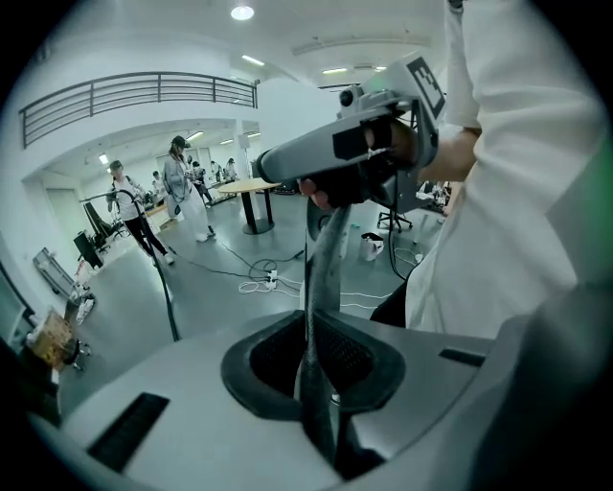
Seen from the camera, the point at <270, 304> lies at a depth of 3.9 ft.
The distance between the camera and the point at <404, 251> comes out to 6.0 ft.
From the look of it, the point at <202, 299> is 3.9 ft from the camera.
